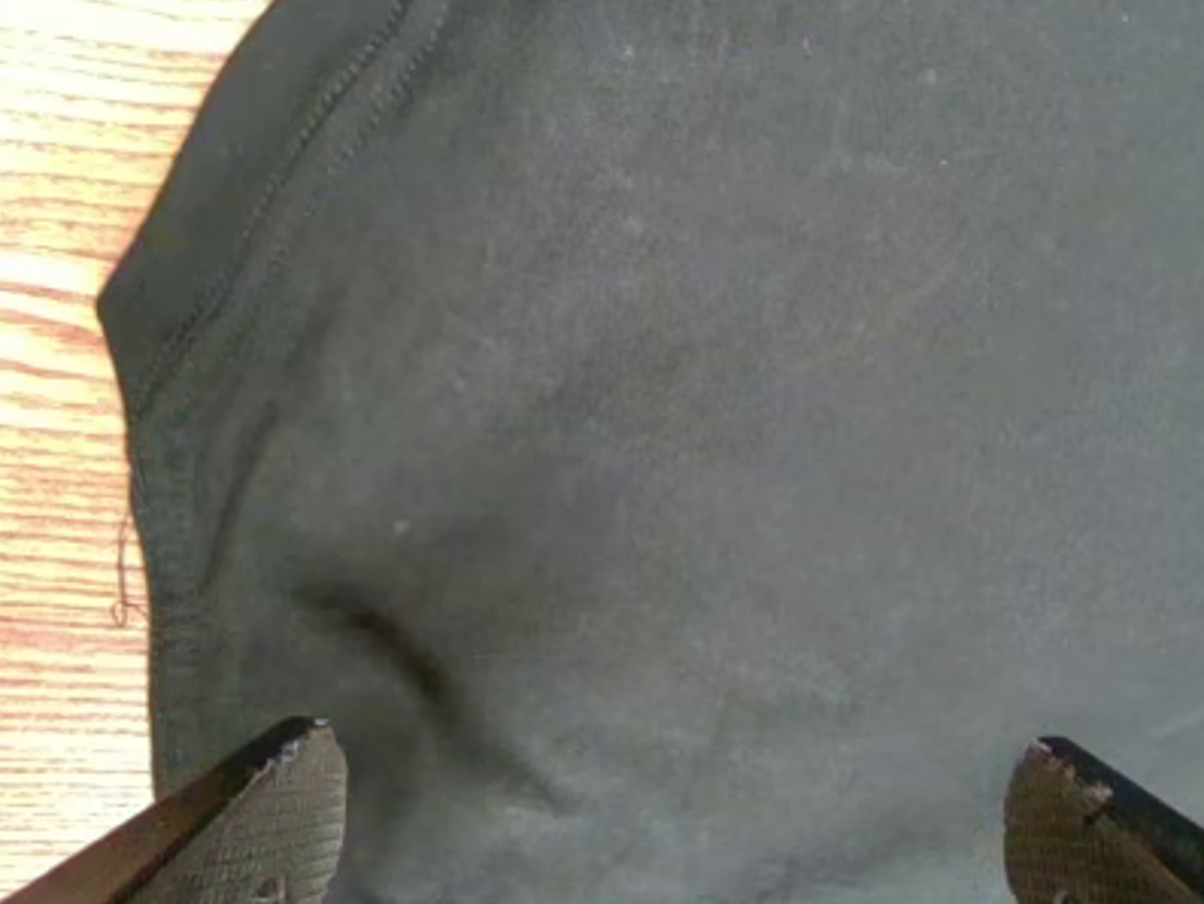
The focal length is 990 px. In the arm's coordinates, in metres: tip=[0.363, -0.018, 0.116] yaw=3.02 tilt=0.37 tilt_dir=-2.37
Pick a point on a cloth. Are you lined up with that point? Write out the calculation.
Cloth: pixel (877, 313)
Going straight down, the gripper lands at: (545, 484)
Gap right in the picture ≈ 0.076 m
Gap up in the picture ≈ 0.037 m
Picture right, in the arm's axes = (cos(yaw), sin(yaw)) = (cos(3.02), sin(3.02)) = (-0.993, 0.121)
Picture up, in the arm's axes = (-sin(yaw), cos(yaw)) = (-0.121, -0.993)
Move = gap right × picture right + gap up × picture up = 0.076 × (-0.993, 0.121) + 0.037 × (-0.121, -0.993) = (-0.080, -0.028) m
Target = tip + move = (0.363, -0.018) + (-0.080, -0.028) = (0.283, -0.046) m
Distance to move = √((-0.080)² + (-0.028)²) = 0.085 m
Lined up (within 0.02 m)? 0.085 ≥ 0.02, so no
